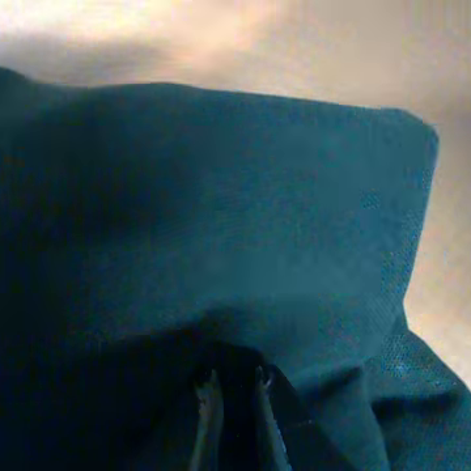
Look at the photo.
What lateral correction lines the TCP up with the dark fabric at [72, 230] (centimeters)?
4.9 cm left
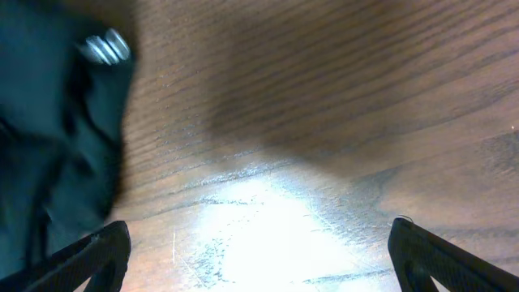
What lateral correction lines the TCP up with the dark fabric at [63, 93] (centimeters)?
11.0 cm left
